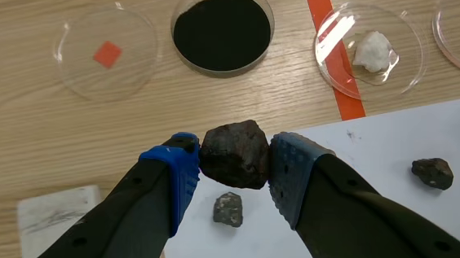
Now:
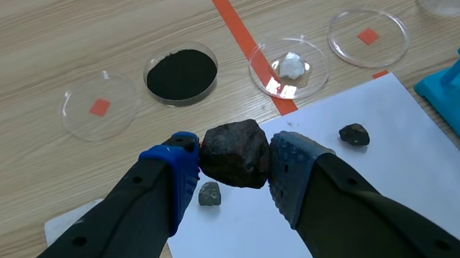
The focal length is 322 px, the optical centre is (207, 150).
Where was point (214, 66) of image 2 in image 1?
[269, 28]
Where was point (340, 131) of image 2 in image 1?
[415, 163]
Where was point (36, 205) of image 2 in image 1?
[12, 172]
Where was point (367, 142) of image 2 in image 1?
[446, 187]
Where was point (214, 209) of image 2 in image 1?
[230, 228]
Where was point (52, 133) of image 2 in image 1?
[42, 79]
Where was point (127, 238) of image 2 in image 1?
on the gripper
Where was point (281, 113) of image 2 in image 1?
[343, 117]
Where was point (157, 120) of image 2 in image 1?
[178, 89]
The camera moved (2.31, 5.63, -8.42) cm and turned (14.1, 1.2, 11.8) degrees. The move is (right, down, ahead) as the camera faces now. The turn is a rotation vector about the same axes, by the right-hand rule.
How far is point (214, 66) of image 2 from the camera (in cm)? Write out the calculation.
Match in image 1: (269, 28)
Lens distortion: small
Without the rotation = (269, 28) rotated by (-14.1, -1.2, -11.8) degrees = (242, 104)
Parallax in y = 104 − 66 = 38 px
Pixels from centre = 104 − 150 = -46 px
Depth = (focal length × move down − pixels from centre × move ahead) / parallax = (322 × 5.63 − (-46) × (-8.42)) / 38 = (1812.86 − 387.32) / 38 = 1425.54 / 38 = 37.5 cm
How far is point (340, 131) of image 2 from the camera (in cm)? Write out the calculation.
Match in image 1: (415, 163)
Lens distortion: small
Without the rotation = (415, 163) rotated by (-14.1, -1.2, -11.8) degrees = (417, 200)
Parallax in x = 417 − 340 = 77 px
Pixels from centre = 417 − 207 = 210 px
Depth = (focal length × move right − pixels from centre × move ahead) / parallax = (322 × 2.31 − 210 × (-8.42)) / 77 = (743.82 − (-1768.2)) / 77 = 2512.02 / 77 = 32.6 cm
